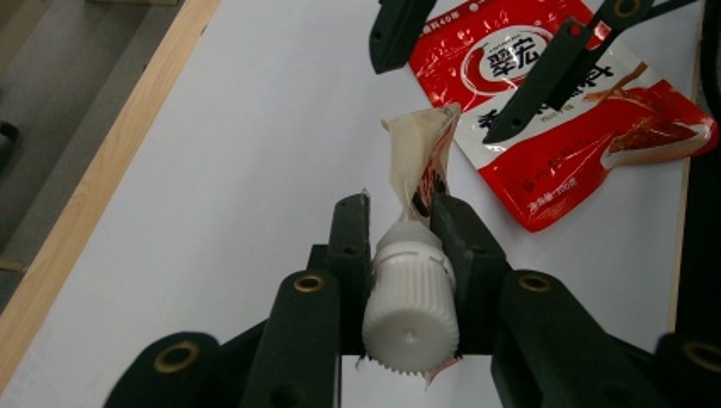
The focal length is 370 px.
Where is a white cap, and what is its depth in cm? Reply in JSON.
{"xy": [408, 322], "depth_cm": 7.5}
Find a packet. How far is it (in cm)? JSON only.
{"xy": [626, 123], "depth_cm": 25.5}
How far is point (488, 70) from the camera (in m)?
0.326
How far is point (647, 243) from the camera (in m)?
0.250
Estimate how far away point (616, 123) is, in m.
0.258
